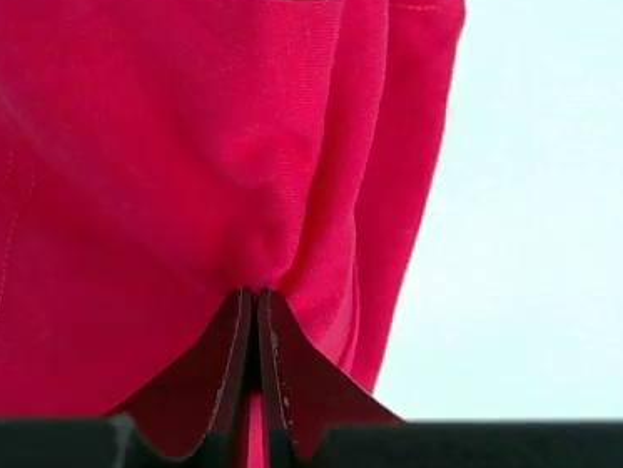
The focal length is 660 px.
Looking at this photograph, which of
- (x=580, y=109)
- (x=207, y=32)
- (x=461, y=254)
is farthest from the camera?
(x=580, y=109)

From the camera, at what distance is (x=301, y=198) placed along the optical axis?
0.516 ft

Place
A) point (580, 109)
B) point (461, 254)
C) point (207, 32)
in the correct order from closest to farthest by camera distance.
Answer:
point (207, 32) < point (461, 254) < point (580, 109)

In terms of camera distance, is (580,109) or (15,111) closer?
(15,111)

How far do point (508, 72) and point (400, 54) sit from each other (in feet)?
0.224

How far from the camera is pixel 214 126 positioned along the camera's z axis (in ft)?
0.477

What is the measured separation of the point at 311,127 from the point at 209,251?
0.125 ft

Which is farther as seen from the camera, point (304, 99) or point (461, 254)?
point (461, 254)

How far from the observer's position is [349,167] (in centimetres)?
18.0

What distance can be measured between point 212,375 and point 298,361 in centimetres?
1.4

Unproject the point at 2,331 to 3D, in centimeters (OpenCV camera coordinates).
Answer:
(-8.5, 2.7, 17.4)

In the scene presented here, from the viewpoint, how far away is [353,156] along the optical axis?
0.181 metres

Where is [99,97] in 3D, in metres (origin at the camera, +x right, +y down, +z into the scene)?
(-0.049, -0.031, 0.147)

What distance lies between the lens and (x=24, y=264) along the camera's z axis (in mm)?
174

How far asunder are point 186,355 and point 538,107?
22.1 centimetres

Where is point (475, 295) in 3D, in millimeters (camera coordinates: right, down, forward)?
(65, 24, 268)

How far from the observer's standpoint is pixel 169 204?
15.2 cm

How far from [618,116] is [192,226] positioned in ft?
0.751

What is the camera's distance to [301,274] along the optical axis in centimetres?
16.8

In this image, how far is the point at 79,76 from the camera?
0.478ft

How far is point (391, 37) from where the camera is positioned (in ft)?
0.715

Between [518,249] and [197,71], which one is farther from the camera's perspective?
[518,249]

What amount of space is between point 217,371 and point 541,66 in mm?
230
